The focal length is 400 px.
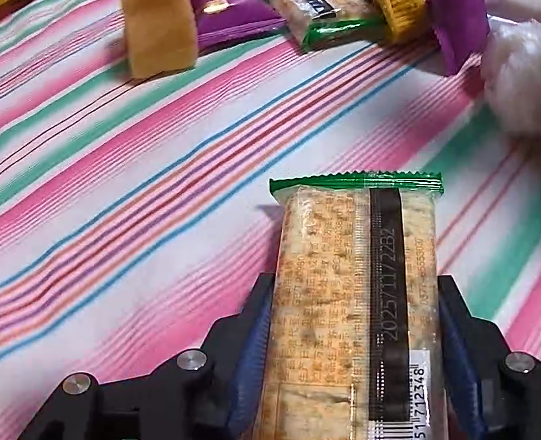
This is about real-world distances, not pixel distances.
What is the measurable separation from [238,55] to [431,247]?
161 mm

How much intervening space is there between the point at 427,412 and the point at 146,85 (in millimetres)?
203

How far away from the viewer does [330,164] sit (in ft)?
0.53

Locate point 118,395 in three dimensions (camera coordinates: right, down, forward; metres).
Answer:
(-0.036, 0.039, 0.079)

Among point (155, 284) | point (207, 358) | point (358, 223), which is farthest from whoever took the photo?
point (155, 284)

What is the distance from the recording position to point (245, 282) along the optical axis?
13.5 centimetres

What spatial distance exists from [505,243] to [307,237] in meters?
0.08

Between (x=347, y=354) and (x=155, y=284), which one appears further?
(x=155, y=284)

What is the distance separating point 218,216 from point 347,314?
0.07 metres

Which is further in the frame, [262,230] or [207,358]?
[262,230]

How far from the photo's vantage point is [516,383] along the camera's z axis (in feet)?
0.21

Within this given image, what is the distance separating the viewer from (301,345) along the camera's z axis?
0.10 meters

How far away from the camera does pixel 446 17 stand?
6.75 inches

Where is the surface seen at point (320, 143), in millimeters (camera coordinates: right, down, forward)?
(21, -33, 169)

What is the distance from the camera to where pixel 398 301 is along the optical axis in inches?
3.96

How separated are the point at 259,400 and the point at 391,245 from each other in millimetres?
57

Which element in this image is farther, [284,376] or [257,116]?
[257,116]

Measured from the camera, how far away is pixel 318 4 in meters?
0.21

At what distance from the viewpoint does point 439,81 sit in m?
0.19

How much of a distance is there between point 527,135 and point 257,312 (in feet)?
0.49

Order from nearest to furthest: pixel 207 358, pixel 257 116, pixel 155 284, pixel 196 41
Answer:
pixel 207 358 < pixel 155 284 < pixel 257 116 < pixel 196 41

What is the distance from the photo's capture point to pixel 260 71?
0.20 metres

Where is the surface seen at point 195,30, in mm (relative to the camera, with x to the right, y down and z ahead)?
(-45, -102, 200)
